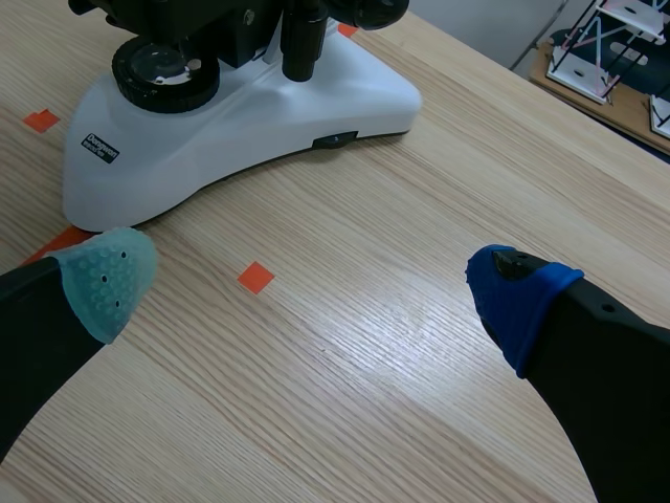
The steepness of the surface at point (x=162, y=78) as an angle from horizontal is 2 degrees.
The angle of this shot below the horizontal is 61 degrees.
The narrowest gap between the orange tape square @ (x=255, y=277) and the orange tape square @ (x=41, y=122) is 19.4 cm.
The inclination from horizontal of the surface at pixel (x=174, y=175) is 83 degrees.
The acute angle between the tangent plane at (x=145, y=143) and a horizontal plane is 26 degrees.
